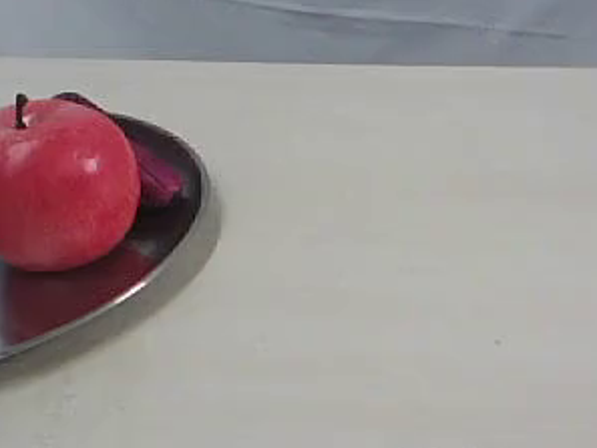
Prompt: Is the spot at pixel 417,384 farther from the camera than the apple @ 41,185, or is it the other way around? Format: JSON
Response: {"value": "apple @ 41,185"}

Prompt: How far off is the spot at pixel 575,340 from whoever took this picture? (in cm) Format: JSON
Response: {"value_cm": 40.9}

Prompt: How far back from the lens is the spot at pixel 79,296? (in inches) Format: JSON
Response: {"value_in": 18.1}

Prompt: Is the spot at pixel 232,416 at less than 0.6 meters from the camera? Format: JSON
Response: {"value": true}

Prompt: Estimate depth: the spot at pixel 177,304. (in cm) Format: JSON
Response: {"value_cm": 46.3}

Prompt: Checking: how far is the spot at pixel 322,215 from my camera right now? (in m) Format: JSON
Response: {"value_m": 0.517}

